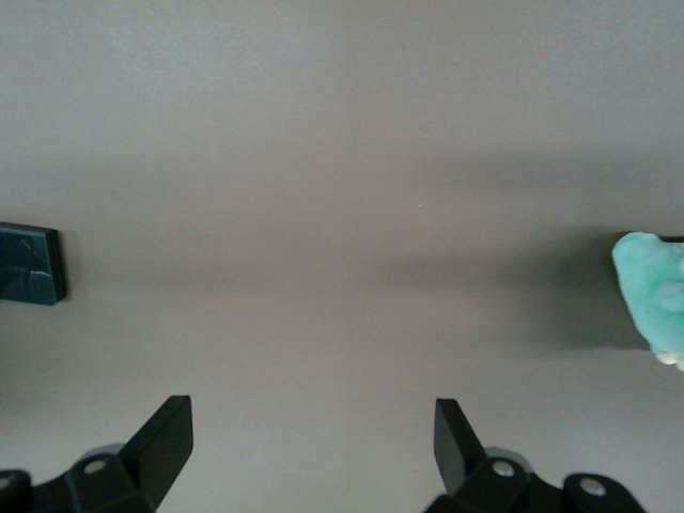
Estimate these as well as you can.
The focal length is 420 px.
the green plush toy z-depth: 333 mm
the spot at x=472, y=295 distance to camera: 417 mm
